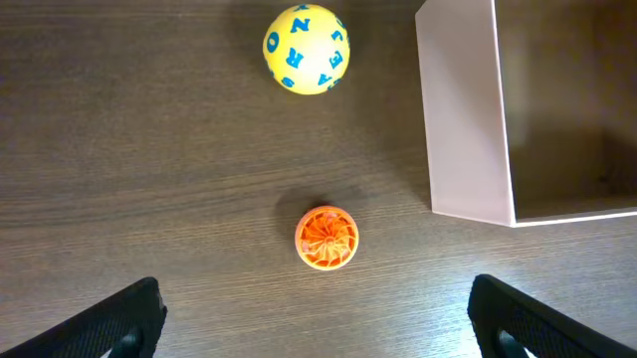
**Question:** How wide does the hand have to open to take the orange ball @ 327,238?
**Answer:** approximately 2.0 in

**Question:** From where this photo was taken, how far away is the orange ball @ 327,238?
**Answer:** approximately 10.1 in

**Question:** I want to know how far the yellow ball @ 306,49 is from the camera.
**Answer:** approximately 8.8 in

